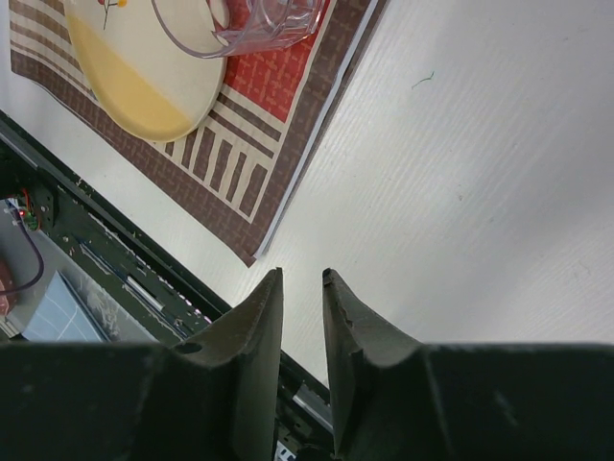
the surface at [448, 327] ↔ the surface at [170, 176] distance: 31.1 cm
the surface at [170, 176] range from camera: 40.1 cm
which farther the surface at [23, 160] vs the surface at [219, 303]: The surface at [23, 160]
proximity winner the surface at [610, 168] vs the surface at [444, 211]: The surface at [610, 168]
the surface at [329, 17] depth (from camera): 25.9 cm
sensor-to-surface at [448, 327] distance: 30.4 cm
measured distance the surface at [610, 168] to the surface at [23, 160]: 69.3 cm
